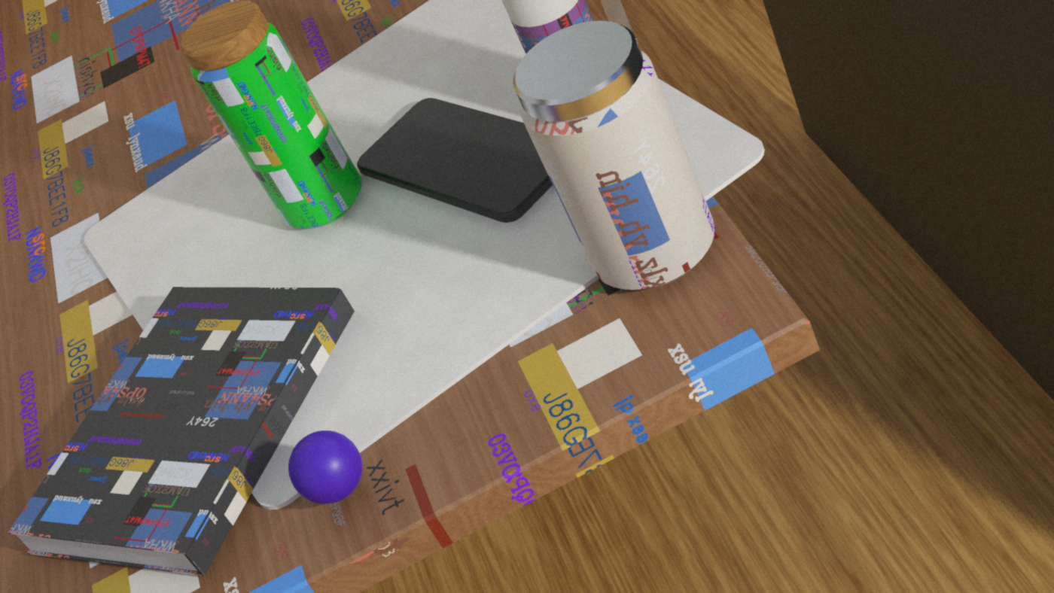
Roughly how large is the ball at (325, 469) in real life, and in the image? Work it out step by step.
True size ≈ 3.9 cm
Opposite edges: (325, 430), (325, 503)
Size in pixels = 503 - 430 = 73 px
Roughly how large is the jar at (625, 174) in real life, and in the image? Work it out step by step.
True size ≈ 15.2 cm
Opposite edges: (559, 31), (674, 279)
Size in pixels = √((674 - 559)² + (279 - 31)²) = 273 px
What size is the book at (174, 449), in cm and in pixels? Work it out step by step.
True size ≈ 20.1 cm
Opposite edges: (100, 562), (283, 287)
Size in pixels = √((283 - 100)² + (562 - 287)²) = 330 px
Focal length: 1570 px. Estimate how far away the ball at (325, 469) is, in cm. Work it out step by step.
Depth = focal length · true size / size in pixels = 1570 · 3.9 / 73 = 83.9 cm
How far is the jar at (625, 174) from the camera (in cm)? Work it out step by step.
Depth = focal length · true size / size in pixels = 1570 · 15.2 / 273 = 87.4 cm
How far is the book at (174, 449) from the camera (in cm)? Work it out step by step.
Depth = focal length · true size / size in pixels = 1570 · 20.1 / 330 = 95.6 cm
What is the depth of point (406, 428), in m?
0.882
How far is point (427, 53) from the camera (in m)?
1.159
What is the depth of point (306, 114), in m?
1.001
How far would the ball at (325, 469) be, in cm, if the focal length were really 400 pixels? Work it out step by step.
Depth = focal length · true size / size in pixels = 400 · 3.9 / 73 = 21.4 cm
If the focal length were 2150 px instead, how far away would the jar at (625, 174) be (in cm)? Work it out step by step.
Depth = focal length · true size / size in pixels = 2150 · 15.2 / 273 = 119.7 cm
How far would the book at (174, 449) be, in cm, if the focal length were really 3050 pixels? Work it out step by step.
Depth = focal length · true size / size in pixels = 3050 · 20.1 / 330 = 185.8 cm
